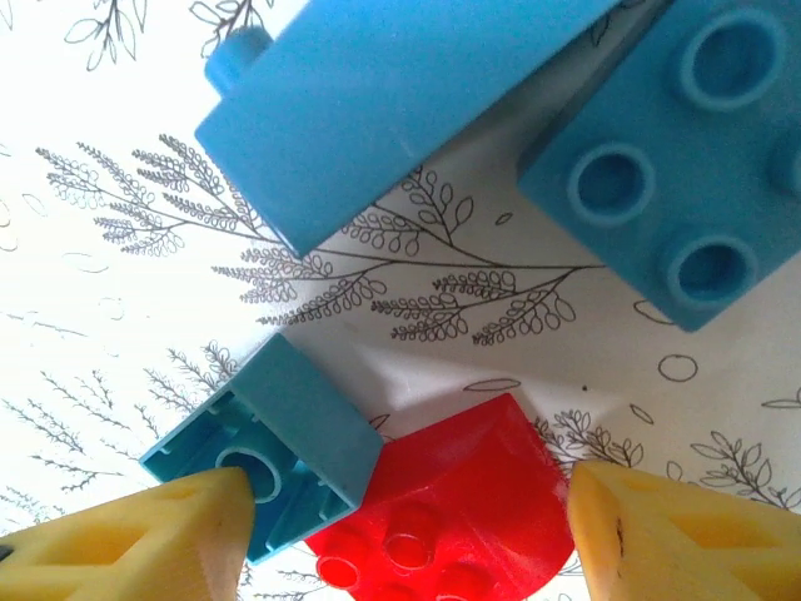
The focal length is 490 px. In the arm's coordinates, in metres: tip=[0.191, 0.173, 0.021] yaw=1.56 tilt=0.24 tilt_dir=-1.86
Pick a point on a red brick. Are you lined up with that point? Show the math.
Red brick: at (438, 520)
Spot straight below the gripper: (410, 486)
Gap right in the image ~ 0.006 m
Gap up in the image ~ -0.004 m
Image right, in the arm's axes = (cos(yaw), sin(yaw)) = (cos(1.56), sin(1.56)) = (0.011, 1.000)
Image up, in the arm's axes = (-sin(yaw), cos(yaw)) = (-1.000, 0.011)
Move = gap right * image right + gap up * image up = 0.006 * (0.011, 1.000) + (-0.004) * (-1.000, 0.011) = (0.004, 0.006) m
New position = tip + move = (0.191, 0.173) + (0.004, 0.006) = (0.195, 0.179) m
Length of the move = sqrt(0.004**2 + 0.006**2) = 0.007 m
Lined up (within 0.02 m)? 0.007 < 0.02, so yes
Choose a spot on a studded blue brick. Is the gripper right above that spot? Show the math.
Studded blue brick: at (682, 175)
Spot straight below the gripper: (410, 486)
Gap right in the image ~ 0.034 m
Gap up in the image ~ 0.059 m
Image right, in the arm's axes = (cos(yaw), sin(yaw)) = (cos(1.56), sin(1.56)) = (0.011, 1.000)
Image up, in the arm's axes = (-sin(yaw), cos(yaw)) = (-1.000, 0.011)
Move = gap right * image right + gap up * image up = 0.034 * (0.011, 1.000) + 0.059 * (-1.000, 0.011) = (-0.059, 0.035) m
New position = tip + move = (0.191, 0.173) + (-0.059, 0.035) = (0.132, 0.208) m
Length of the move = sqrt((-0.059)**2 + 0.035**2) = 0.069 m
Lined up (within 0.02 m)? 0.069 >= 0.02, so no
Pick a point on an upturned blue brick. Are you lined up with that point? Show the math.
Upturned blue brick: at (269, 445)
Spot straight below the gripper: (410, 486)
Gap right in the image ~ -0.025 m
Gap up in the image ~ 0.011 m
Image right, in the arm's axes = (cos(yaw), sin(yaw)) = (cos(1.56), sin(1.56)) = (0.011, 1.000)
Image up, in the arm's axes = (-sin(yaw), cos(yaw)) = (-1.000, 0.011)
Move = gap right * image right + gap up * image up = -0.025 * (0.011, 1.000) + 0.011 * (-1.000, 0.011) = (-0.011, -0.025) m
New position = tip + move = (0.191, 0.173) + (-0.011, -0.025) = (0.180, 0.148) m
Length of the move = sqrt((-0.011)**2 + (-0.025)**2) = 0.027 m
Lined up (within 0.02 m)? 0.027 >= 0.02, so no
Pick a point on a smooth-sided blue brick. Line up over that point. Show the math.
Smooth-sided blue brick: at (376, 100)
Spot straight below the gripper: (410, 486)
Gap right in the image ~ 0.001 m
Gap up in the image ~ 0.068 m
Image right, in the arm's axes = (cos(yaw), sin(yaw)) = (cos(1.56), sin(1.56)) = (0.011, 1.000)
Image up, in the arm's axes = (-sin(yaw), cos(yaw)) = (-1.000, 0.011)
Move = gap right * image right + gap up * image up = 0.001 * (0.011, 1.000) + 0.068 * (-1.000, 0.011) = (-0.068, 0.002) m
New position = tip + move = (0.191, 0.173) + (-0.068, 0.002) = (0.123, 0.175) m
Length of the move = sqrt((-0.068)**2 + 0.002**2) = 0.068 m
Lined up already (within 0.02 m)? 0.068 >= 0.02, so no
